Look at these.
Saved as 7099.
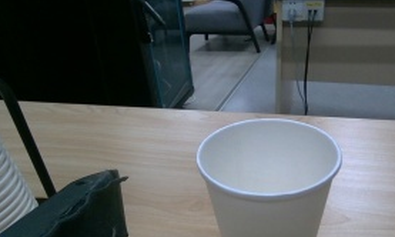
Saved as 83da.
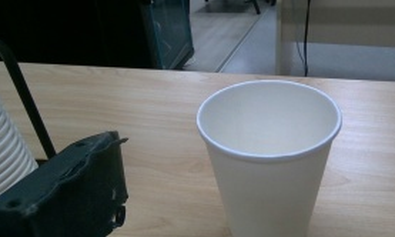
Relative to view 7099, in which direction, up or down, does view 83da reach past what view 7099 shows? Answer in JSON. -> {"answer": "down"}
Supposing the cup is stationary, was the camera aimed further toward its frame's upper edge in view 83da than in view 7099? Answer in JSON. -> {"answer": "no"}
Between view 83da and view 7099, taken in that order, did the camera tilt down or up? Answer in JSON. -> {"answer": "up"}
